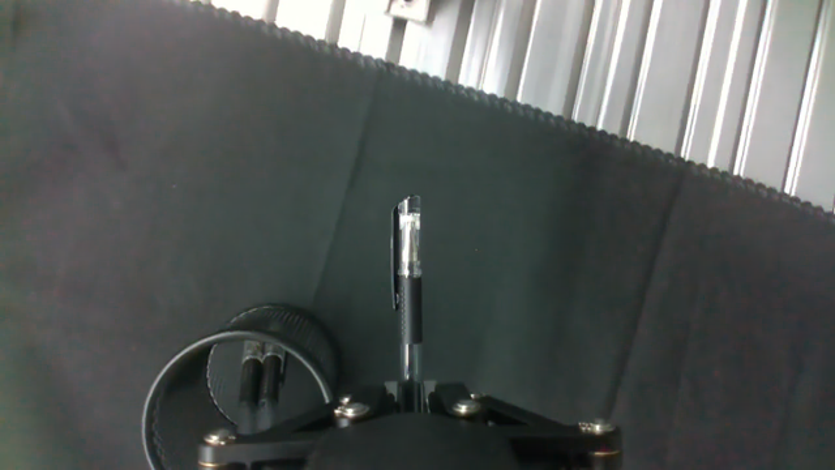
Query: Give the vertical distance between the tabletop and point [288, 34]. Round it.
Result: ~0 centimeters.
